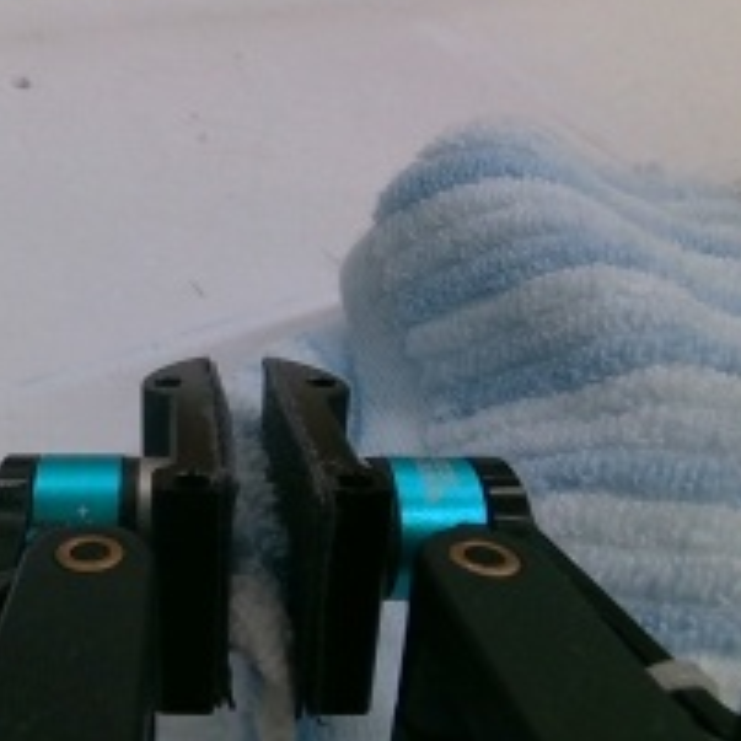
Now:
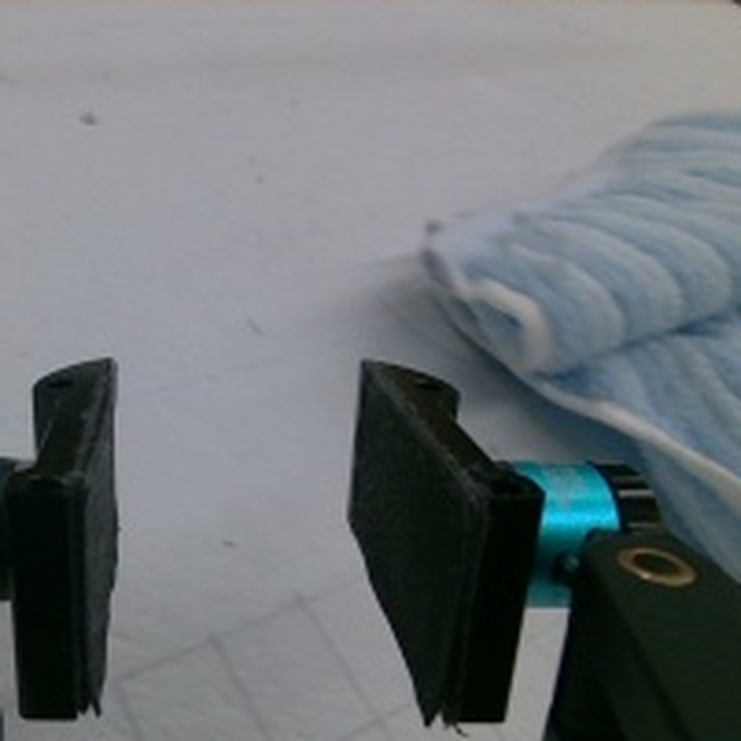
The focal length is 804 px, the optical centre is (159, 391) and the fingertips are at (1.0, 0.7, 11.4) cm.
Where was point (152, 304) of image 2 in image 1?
[92, 271]
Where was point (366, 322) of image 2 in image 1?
[313, 279]
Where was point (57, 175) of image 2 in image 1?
out of view
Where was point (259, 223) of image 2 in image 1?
[202, 182]
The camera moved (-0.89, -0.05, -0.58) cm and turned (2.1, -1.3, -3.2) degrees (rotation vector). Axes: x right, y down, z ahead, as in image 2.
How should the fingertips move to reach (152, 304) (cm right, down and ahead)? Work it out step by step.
Match in image 1: (92, 271)
Lens distortion: small
Corrected for the turn = (92, 271) rotated by (-2.1, 1.3, 3.2) degrees = (117, 298)
Disparity in x = 117 − 152 = -35 px
Pixels from centre = 117 − 159 = -42 px
Depth = (focal length × move right − pixels from centre × move ahead) ÷ disparity = (804 × (-0.89) − (-42) × (-0.58)) ÷ (-35) = (-715.56 − 24.36) ÷ (-35) = -739.92 ÷ (-35) = 21.1 cm
Right of the camera = (x − centre x) × depth ÷ focal length = (152 − 159) × 21.1 ÷ 804 = -0.2 cm
Down from the camera = (y − centre y) × depth ÷ focal length = (304 − 391) × 21.1 ÷ 804 = -2.3 cm
From the fingertips = (right, down, depth) − fingertips = (-0.2, -2.3, 21.1) − (1.0, 0.7, 11.4) = (-1.2, -3.0, 9.7) cm
Between the fingers? no
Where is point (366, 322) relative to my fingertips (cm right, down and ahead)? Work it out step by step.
Match in image 1: (313, 279)
Lens distortion: small
Corrected for the turn = (313, 279) rotated by (-2.1, 1.3, 3.2) degrees = (337, 318)
Disparity in x = 337 − 366 = -29 px
Pixels from centre = 337 − 159 = 178 px
Depth = (focal length × move right − pixels from centre × move ahead) ÷ disparity = (804 × (-0.89) − 178 × (-0.58)) ÷ (-29) = (-715.56 − (-103.24)) ÷ (-29) = -612.32 ÷ (-29) = 21.1 cm
Right of the camera = (x − centre x) × depth ÷ focal length = (366 − 159) × 21.1 ÷ 804 = 5.4 cm
Down from the camera = (y − centre y) × depth ÷ focal length = (322 − 391) × 21.1 ÷ 804 = -1.8 cm
From the fingertips = (right, down, depth) − fingertips = (5.4, -1.8, 21.1) − (1.0, 0.7, 11.4) = (4.4, -2.5, 9.7) cm
Between the fingers? no
